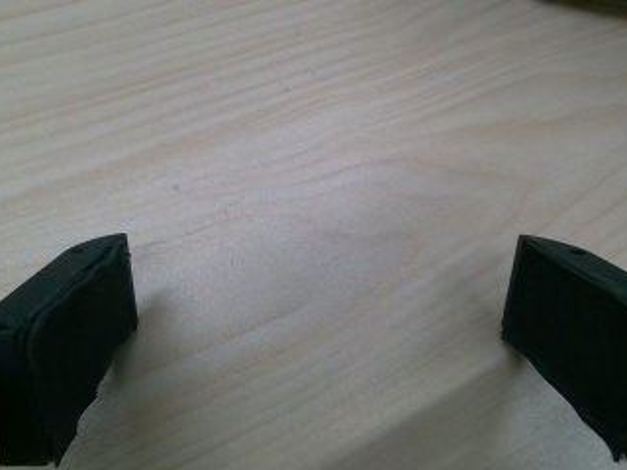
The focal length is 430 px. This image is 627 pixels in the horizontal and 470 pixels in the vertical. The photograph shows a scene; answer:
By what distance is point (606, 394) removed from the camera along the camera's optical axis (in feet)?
0.21

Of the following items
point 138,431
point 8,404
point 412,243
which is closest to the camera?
point 8,404

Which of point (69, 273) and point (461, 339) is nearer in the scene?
point (69, 273)

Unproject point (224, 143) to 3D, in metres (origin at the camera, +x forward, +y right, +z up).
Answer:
(0.123, -0.026, 0.027)

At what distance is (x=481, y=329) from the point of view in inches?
4.04

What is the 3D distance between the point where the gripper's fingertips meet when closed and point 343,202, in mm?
18

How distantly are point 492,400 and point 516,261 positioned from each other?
0.112ft

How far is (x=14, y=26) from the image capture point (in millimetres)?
141

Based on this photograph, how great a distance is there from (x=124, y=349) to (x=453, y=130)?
108 millimetres

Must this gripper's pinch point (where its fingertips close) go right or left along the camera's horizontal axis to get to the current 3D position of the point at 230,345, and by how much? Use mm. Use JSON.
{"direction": "left", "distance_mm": 21}

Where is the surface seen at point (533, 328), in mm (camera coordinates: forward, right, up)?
(78, 39, -17)

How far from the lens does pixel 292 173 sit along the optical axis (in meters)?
0.12

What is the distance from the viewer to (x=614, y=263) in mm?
113

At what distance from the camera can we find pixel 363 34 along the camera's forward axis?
0.481ft

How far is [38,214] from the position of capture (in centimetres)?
10.9

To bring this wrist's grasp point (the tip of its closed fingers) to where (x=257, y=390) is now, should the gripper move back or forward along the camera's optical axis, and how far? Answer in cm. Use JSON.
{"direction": "back", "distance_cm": 2.1}

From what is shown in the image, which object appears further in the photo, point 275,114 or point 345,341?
point 275,114

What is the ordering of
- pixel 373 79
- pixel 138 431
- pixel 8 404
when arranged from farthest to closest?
pixel 373 79 → pixel 138 431 → pixel 8 404

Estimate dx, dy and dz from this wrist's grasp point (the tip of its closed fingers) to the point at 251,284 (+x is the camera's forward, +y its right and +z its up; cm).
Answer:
(-1.0, -1.7, -0.5)

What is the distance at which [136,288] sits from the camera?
10.2 cm

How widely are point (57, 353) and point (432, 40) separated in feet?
0.47

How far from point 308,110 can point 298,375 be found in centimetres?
7.7

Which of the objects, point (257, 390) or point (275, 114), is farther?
point (275, 114)

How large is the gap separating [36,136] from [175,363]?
0.271 ft

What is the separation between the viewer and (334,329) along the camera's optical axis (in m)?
0.10

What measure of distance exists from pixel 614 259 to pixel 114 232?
0.13 m

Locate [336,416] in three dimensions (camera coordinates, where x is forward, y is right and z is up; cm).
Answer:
(9.2, 0.5, -3.9)
